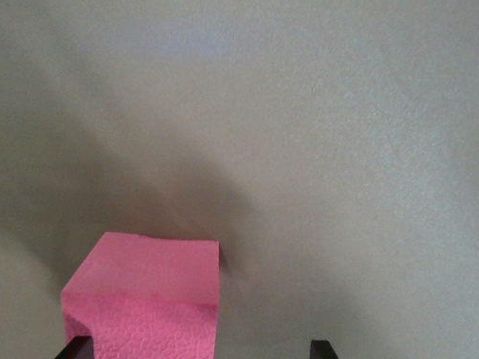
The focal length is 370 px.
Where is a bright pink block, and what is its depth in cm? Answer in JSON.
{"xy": [141, 294], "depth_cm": 13.9}
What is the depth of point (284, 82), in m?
0.161
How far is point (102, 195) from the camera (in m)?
0.181
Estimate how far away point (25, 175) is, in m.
0.177
